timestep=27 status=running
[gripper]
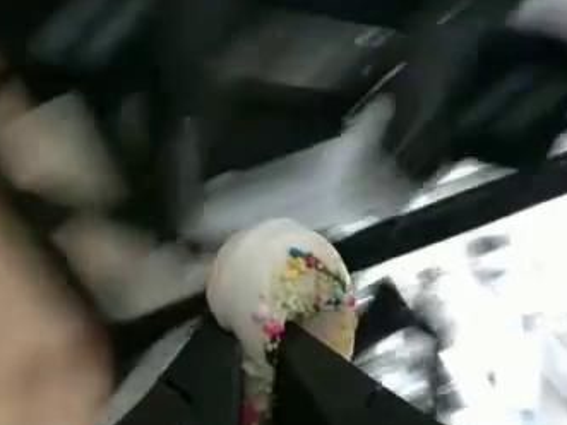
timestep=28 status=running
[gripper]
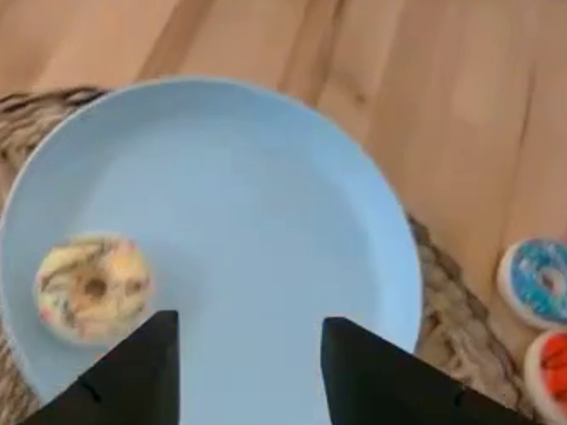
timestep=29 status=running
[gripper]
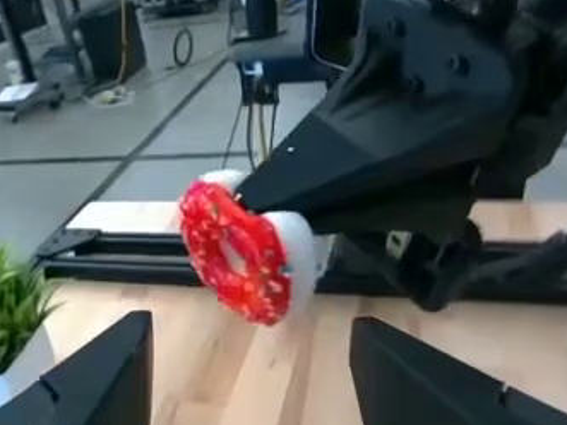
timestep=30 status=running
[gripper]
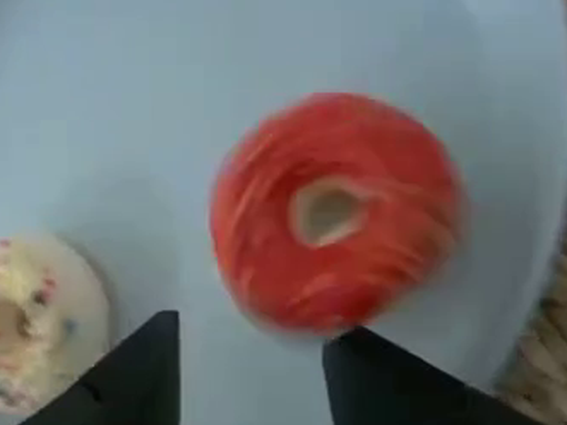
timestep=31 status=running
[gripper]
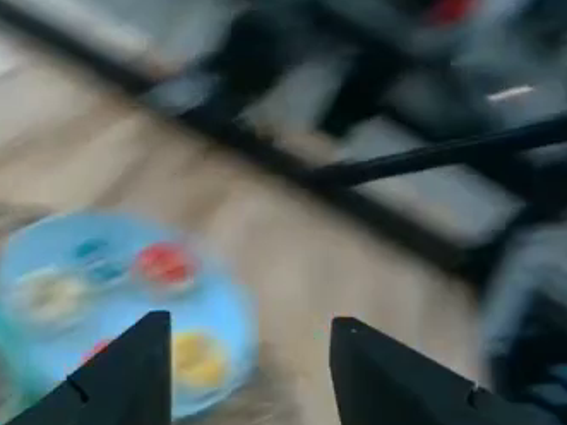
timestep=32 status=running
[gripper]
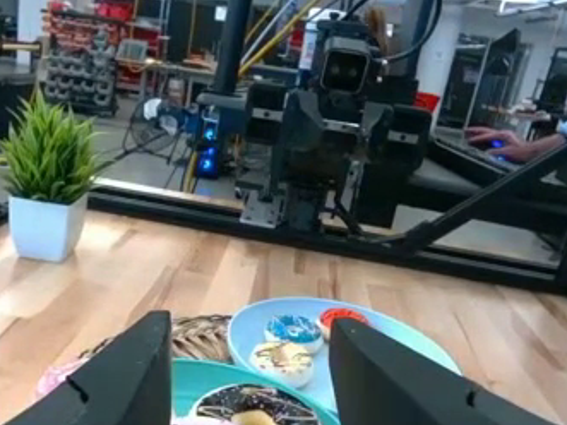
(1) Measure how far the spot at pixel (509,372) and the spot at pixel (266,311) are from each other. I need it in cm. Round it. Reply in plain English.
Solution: A string stretched from the spot at pixel (509,372) to the spot at pixel (266,311) would measure 18 centimetres.
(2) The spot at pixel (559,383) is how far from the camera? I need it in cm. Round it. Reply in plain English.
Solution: The camera is separated from the spot at pixel (559,383) by 42 centimetres.
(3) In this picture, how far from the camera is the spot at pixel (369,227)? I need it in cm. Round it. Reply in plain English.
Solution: The camera is separated from the spot at pixel (369,227) by 65 centimetres.
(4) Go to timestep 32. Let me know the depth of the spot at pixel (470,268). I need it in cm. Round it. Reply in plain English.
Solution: Relative to the camera, the spot at pixel (470,268) sits at a depth of 60 centimetres.
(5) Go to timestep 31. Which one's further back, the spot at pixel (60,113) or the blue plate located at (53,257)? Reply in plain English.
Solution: Between the blue plate located at (53,257) and the spot at pixel (60,113), the one that lies farther from the camera is the spot at pixel (60,113).
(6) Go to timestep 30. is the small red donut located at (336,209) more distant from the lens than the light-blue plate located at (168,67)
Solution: No.
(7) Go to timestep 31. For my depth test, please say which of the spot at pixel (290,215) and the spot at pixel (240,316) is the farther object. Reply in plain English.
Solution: Between the spot at pixel (290,215) and the spot at pixel (240,316), the greater distance from the camera belongs to the spot at pixel (290,215).
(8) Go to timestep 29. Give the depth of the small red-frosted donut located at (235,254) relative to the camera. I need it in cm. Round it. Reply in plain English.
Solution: The camera sees the small red-frosted donut located at (235,254) at a depth of 16 centimetres.
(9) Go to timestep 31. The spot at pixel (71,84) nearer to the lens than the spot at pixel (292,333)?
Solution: No.
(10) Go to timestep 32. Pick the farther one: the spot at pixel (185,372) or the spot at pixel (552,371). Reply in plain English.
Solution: From the camera's viewpoint, the farther of the spot at pixel (185,372) and the spot at pixel (552,371) is the spot at pixel (552,371).
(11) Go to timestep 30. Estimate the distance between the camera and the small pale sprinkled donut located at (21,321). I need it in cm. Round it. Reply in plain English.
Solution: The camera is separated from the small pale sprinkled donut located at (21,321) by 14 centimetres.
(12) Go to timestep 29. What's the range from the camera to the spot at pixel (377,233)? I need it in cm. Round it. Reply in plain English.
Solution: The spot at pixel (377,233) sits 26 centimetres from the camera.
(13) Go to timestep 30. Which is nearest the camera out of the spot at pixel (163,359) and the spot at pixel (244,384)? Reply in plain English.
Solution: Weighing the spot at pixel (163,359) against the spot at pixel (244,384) for camera distance, the nearer is the spot at pixel (163,359).
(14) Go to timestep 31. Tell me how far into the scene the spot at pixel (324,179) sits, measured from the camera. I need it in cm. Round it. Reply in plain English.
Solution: The photo places the spot at pixel (324,179) at a depth of 67 centimetres.
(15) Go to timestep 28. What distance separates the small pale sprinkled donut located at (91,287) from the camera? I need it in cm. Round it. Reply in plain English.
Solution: The small pale sprinkled donut located at (91,287) sits 22 centimetres from the camera.
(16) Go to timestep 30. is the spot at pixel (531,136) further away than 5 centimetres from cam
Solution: Yes.
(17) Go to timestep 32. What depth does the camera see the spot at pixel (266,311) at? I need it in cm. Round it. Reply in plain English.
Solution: Seen from the camera, the spot at pixel (266,311) lies at a depth of 41 centimetres.
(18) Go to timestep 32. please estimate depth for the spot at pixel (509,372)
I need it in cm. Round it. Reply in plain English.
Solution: The camera is separated from the spot at pixel (509,372) by 42 centimetres.
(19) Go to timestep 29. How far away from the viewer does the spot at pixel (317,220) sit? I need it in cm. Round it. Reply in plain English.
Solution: Along the camera's viewing axis, the spot at pixel (317,220) is 17 centimetres out.
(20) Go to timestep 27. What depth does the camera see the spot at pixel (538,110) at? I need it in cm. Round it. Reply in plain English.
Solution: As far as I can tell, the spot at pixel (538,110) is 21 centimetres from the camera.
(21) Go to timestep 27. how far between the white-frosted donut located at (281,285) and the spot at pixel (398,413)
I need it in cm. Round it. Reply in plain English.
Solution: The segment joining the white-frosted donut located at (281,285) and the spot at pixel (398,413) has a length of 4 centimetres.
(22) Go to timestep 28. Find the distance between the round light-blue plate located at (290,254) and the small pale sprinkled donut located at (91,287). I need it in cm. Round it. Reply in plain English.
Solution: A straight line from the round light-blue plate located at (290,254) to the small pale sprinkled donut located at (91,287) would be 10 centimetres long.
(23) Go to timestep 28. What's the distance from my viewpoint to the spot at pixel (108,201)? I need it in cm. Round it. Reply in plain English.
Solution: From the lens, the spot at pixel (108,201) is about 25 centimetres away.
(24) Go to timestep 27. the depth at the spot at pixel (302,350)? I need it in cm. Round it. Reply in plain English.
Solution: The camera's distance to the spot at pixel (302,350) comes out to 9 centimetres.
